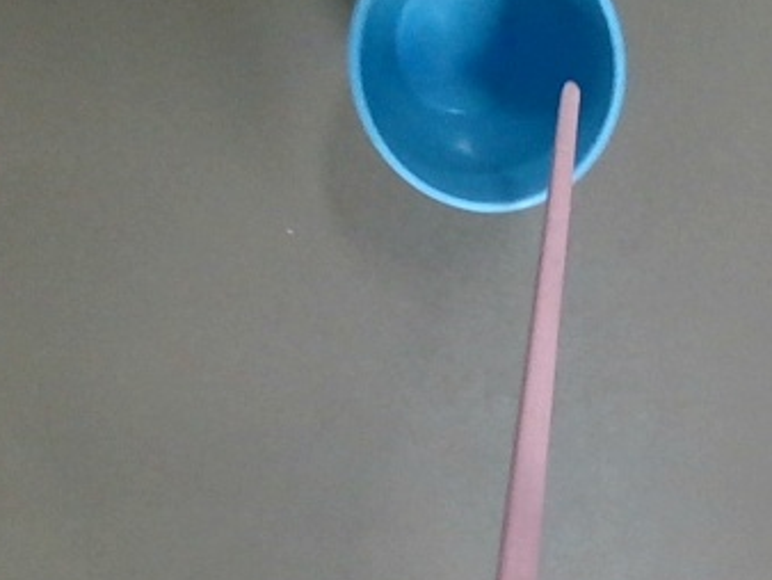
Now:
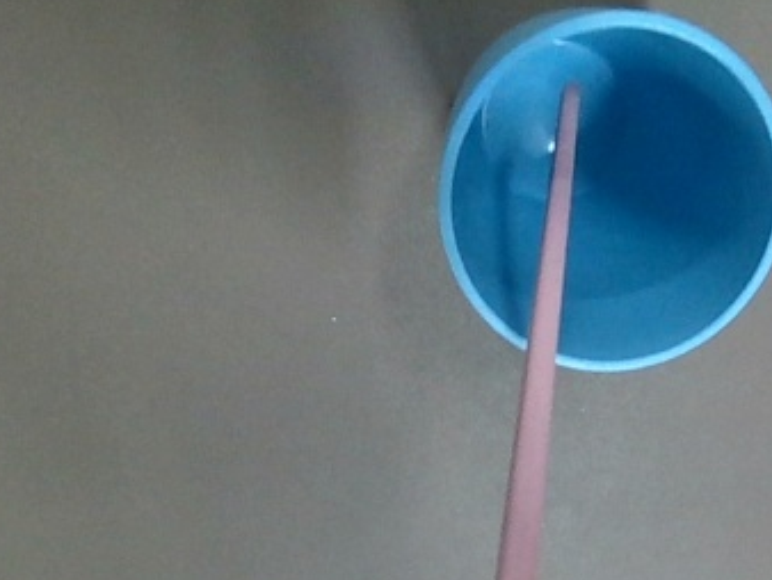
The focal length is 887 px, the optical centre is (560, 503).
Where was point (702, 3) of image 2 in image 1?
out of view
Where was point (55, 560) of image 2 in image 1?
[64, 470]
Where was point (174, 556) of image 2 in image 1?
[167, 460]
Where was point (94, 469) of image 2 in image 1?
[93, 382]
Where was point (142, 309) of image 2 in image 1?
[126, 233]
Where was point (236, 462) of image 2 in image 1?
[214, 368]
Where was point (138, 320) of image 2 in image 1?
[122, 243]
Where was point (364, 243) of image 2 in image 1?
[307, 163]
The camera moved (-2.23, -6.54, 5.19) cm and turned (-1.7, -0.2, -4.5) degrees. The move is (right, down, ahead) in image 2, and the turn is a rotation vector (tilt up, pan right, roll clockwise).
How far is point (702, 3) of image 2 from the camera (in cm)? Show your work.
In image 1: out of view, so can't triangulate
Depth by eye ≈ 26.3 cm
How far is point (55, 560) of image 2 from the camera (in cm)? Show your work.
In image 1: (64, 470)
Lens distortion: small
Corrected for the turn = (64, 470) rotated by (1.7, 0.2, 4.5) degrees = (72, 405)
Disparity in y = 405 - 560 = -155 px
Pixels from centre = 405 - 503 = -98 px
Depth = (focal length · move down - pixels from centre · move ahead) / disparity = (887 · (-6.54) - (-98) · 5.19) / (-155) = (-5800.98 - (-508.62)) / (-155) = -5292.36 / (-155) = 34.1 cm
